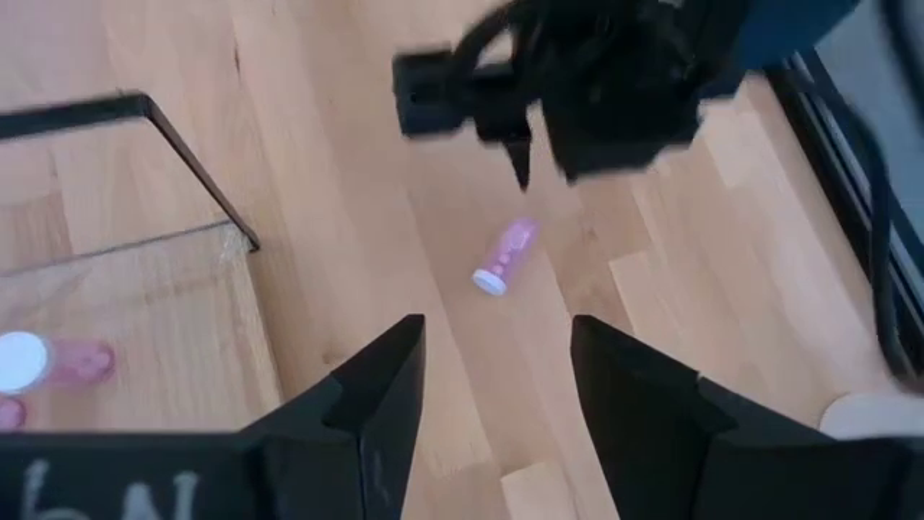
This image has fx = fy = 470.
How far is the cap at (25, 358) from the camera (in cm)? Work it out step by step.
True span: about 2.6 cm
Endpoints: (25, 332), (25, 390)
Apparent span = 390 - 332 = 58 px
Distance from the camera = focal length * true span / apparent span = 470 * 2.6 / 58 = 21.1 cm
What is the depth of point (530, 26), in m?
0.210
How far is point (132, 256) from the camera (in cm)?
29.0
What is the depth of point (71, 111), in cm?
17.0
